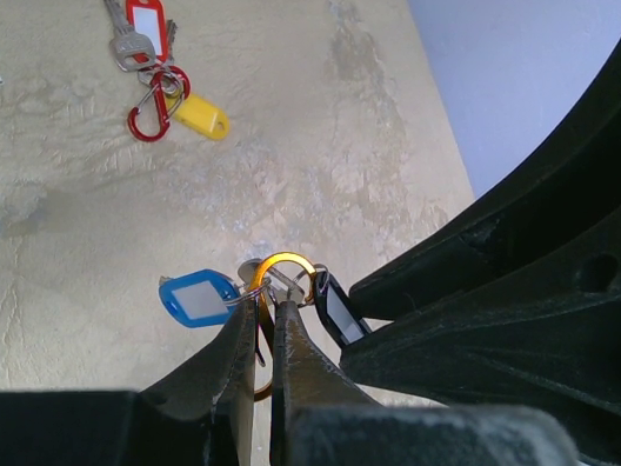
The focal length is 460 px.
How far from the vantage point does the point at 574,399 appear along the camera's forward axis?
0.416 feet

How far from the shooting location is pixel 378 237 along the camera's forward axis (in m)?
0.407

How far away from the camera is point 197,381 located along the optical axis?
8.1cm

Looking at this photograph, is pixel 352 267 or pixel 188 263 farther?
pixel 352 267

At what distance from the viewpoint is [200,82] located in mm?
296

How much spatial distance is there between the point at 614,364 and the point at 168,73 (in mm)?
253

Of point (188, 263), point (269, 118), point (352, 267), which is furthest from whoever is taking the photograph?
point (352, 267)

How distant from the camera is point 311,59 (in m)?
0.383

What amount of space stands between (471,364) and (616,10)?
0.476 metres

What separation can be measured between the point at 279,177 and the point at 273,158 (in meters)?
0.014

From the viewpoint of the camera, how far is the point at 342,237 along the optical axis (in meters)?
0.373

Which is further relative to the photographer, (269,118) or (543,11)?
(543,11)

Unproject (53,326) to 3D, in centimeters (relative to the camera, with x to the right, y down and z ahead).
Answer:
(-12.1, 4.4, 20.9)

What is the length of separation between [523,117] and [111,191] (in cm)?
46.6

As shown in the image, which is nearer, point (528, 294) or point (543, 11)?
point (528, 294)

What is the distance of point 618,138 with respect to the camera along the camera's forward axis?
0.112 meters

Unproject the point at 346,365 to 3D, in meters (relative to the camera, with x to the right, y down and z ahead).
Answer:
(0.011, 0.041, 0.141)

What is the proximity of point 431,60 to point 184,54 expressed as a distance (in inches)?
14.51

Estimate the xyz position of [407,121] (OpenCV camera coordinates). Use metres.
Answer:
(0.101, -0.116, 0.480)

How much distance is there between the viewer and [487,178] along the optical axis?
572 millimetres

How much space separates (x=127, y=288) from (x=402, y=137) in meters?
0.323

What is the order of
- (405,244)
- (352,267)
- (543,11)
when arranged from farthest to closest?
(543,11) → (405,244) → (352,267)

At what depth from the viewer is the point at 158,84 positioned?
0.262 m
